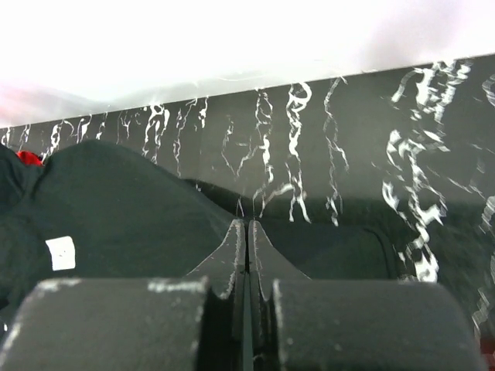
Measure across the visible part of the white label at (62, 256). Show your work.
Real size ≈ 5.1 cm
Opposite edges: (58, 237), (65, 269)
Size in pixels = √((65 - 58)² + (269 - 237)²) = 33 px
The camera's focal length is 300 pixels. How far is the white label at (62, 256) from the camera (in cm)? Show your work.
Depth = focal length · real size / size in pixels = 300 · 5.1 / 33 = 46.4 cm
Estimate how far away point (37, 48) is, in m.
0.330
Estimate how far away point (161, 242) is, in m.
0.400
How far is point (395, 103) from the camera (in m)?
0.309
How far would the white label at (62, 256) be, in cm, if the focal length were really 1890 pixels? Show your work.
Depth = focal length · real size / size in pixels = 1890 · 5.1 / 33 = 292.1 cm
